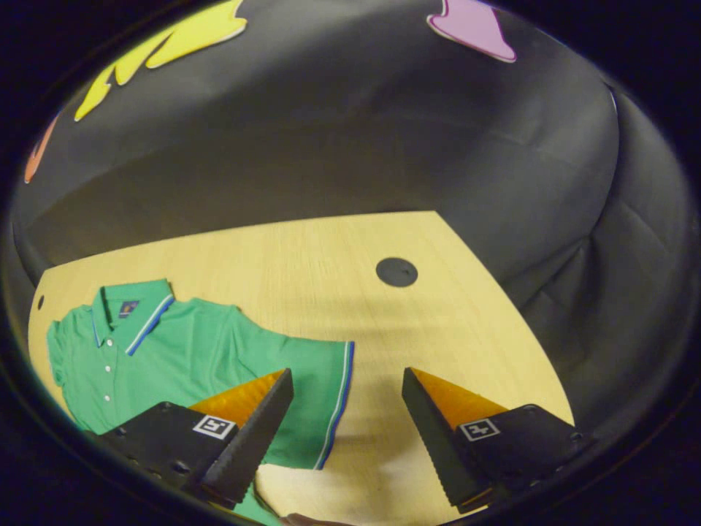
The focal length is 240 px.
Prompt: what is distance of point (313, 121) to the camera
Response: ~23.8 centimeters

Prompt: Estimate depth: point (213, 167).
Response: ~25.7 centimeters

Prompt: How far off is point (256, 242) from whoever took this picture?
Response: ~34.4 centimeters

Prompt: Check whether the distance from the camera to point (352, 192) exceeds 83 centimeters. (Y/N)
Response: N

